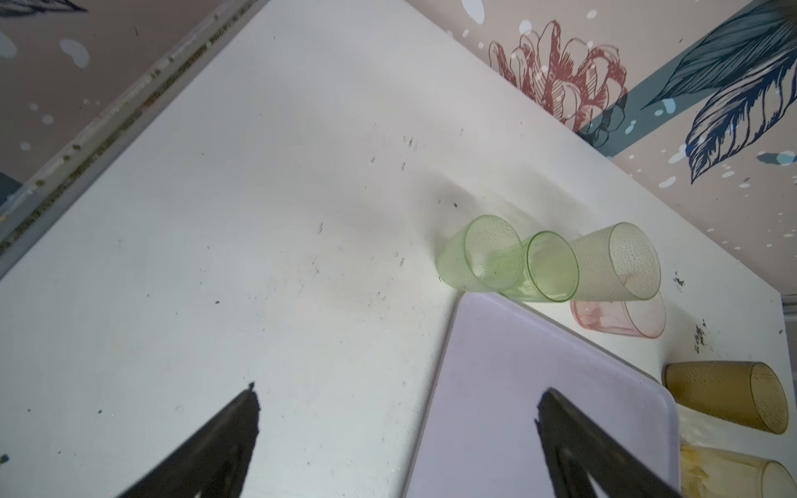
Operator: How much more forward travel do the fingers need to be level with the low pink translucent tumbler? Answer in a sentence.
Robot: The low pink translucent tumbler lies ahead of the gripper tips, along the gripper axis, by 0.202 m.
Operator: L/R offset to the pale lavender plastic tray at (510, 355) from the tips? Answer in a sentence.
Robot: The left-right offset of the pale lavender plastic tray with respect to the end effector is 0.143 m to the right.
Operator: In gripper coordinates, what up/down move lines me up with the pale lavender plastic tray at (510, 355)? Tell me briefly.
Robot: The gripper should go 0.183 m down.
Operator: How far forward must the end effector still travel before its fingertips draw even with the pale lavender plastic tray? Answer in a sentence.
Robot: The remaining forward travel before the fingers are even with the pale lavender plastic tray is 0.187 m.
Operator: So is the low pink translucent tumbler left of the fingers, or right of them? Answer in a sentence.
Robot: In the photo, the low pink translucent tumbler is found to the right of the gripper.
